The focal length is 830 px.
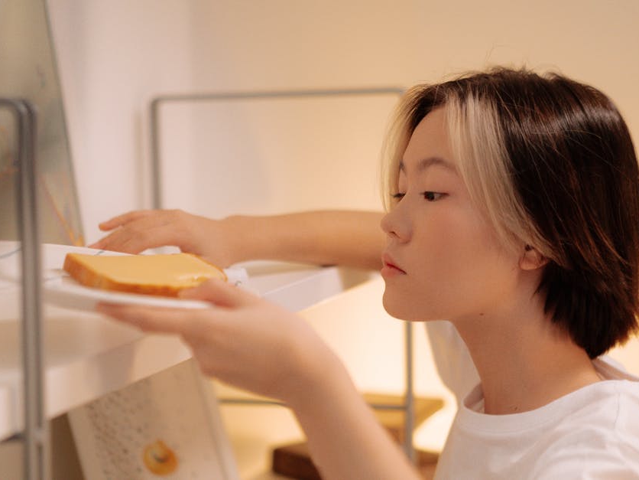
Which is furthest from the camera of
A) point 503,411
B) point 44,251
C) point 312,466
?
point 312,466

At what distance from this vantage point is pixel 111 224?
2.77 ft

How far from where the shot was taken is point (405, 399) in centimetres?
123

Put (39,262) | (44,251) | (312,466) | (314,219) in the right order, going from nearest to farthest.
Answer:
(39,262) → (44,251) → (314,219) → (312,466)

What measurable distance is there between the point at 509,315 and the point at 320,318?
73cm

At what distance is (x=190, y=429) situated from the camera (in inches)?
39.6

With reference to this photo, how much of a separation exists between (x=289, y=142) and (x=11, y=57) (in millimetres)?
643

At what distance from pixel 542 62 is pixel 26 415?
1066 millimetres

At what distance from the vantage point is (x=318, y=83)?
1.44m

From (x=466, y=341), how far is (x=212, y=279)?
36 cm

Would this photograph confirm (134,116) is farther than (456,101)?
Yes

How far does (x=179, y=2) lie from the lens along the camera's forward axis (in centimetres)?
132

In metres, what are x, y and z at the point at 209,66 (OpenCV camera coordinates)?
(-0.18, -0.29, 1.39)

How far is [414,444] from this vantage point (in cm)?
149

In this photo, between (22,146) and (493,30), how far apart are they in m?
1.04

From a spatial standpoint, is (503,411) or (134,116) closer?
(503,411)

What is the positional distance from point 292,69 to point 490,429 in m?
0.83

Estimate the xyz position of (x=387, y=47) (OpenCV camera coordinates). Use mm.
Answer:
(115, -325, 1412)

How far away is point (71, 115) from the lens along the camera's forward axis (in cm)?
104

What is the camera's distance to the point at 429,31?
1.39 metres

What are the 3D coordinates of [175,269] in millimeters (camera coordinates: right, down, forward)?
(-101, 21, 591)

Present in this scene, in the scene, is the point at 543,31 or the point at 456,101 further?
the point at 543,31

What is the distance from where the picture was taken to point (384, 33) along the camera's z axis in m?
1.41
